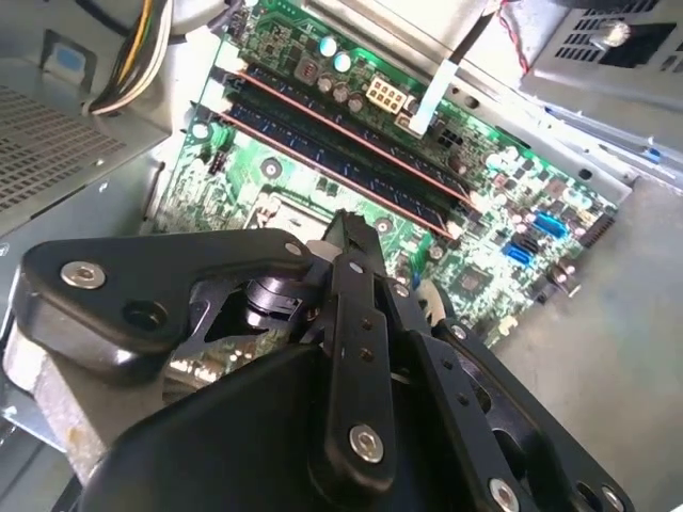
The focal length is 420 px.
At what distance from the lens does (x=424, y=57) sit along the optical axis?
0.225 metres

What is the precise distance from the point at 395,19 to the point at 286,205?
0.117 meters

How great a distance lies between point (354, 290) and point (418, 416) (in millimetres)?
37

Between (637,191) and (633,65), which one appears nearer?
(633,65)

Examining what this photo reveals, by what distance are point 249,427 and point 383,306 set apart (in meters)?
0.058

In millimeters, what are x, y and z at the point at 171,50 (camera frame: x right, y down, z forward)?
(-90, -109, 222)

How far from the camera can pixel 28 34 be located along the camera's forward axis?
0.723 ft

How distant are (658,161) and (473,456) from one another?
0.408 feet

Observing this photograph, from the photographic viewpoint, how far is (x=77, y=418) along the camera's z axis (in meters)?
0.060

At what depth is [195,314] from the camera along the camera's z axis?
0.090 m

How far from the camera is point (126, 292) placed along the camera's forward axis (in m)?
0.070

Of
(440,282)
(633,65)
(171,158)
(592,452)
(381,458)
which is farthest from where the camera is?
(440,282)

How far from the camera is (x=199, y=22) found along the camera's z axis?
217mm

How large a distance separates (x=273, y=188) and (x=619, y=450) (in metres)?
0.222

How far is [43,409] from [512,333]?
0.284 metres

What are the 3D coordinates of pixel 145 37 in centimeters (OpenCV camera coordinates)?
(-9.8, -11.0, 21.1)

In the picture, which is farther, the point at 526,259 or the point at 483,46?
the point at 526,259

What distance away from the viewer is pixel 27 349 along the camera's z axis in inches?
2.62

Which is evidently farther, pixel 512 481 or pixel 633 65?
pixel 633 65

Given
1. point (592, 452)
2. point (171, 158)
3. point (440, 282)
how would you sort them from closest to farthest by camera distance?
point (592, 452), point (171, 158), point (440, 282)

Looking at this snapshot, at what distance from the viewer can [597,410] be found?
21.6 centimetres

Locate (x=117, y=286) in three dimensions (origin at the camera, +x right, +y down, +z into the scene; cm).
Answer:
(-3.7, 0.5, 7.1)

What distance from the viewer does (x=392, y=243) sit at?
26.7 centimetres
